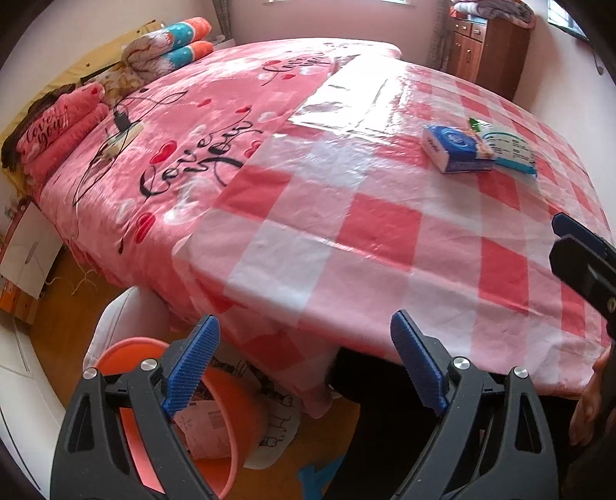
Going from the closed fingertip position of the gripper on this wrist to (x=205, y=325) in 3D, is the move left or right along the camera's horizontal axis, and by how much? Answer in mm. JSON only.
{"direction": "left", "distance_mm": 46}

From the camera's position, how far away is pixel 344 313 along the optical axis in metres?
0.139

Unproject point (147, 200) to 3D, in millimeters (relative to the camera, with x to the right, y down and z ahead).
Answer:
(-280, -90, 348)

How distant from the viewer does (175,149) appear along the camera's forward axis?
44.9cm

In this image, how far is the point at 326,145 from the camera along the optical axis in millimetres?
220

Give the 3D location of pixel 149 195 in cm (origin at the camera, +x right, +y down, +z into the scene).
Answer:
(-28.8, -10.4, 36.1)

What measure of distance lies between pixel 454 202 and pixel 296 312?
0.161 metres

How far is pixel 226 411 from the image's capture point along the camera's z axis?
163 mm

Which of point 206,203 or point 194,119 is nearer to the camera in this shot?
point 206,203

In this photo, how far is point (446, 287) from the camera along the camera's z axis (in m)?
0.139

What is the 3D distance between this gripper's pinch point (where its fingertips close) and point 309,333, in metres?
0.019

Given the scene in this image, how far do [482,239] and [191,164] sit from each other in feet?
1.504

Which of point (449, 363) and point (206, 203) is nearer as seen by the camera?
point (449, 363)

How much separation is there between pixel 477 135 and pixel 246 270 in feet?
0.889

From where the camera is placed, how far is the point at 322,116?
0.819 ft

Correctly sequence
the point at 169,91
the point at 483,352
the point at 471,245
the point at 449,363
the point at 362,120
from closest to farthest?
the point at 449,363 → the point at 483,352 → the point at 471,245 → the point at 362,120 → the point at 169,91

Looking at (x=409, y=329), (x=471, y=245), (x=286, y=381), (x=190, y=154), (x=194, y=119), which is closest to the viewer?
(x=409, y=329)

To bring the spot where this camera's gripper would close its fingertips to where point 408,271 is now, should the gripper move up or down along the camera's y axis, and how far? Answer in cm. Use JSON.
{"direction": "up", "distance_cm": 2.1}

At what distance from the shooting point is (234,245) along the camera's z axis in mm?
171

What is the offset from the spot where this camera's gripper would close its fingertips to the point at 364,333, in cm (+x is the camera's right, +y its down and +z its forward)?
(3.6, 1.4, 0.0)

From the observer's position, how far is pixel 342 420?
0.572 m

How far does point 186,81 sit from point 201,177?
2.910 feet

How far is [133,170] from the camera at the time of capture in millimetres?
434

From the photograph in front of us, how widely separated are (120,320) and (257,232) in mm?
281

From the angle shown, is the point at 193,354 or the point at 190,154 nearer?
the point at 193,354

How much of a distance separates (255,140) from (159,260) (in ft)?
0.887

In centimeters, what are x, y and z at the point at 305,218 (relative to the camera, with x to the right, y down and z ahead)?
(0.1, -2.4, 17.7)
